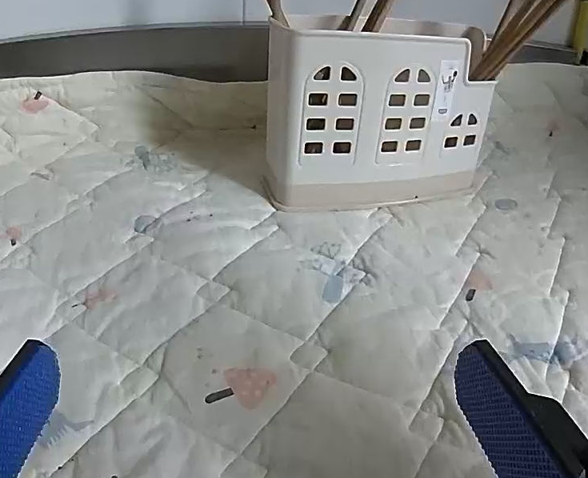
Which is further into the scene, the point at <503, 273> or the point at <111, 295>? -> point at <503, 273>
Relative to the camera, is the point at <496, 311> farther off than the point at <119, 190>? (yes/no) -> no
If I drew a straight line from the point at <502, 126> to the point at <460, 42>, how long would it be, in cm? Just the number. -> 25.5
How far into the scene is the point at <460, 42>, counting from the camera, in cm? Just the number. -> 34.0
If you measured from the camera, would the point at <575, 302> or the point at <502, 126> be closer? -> point at <575, 302>
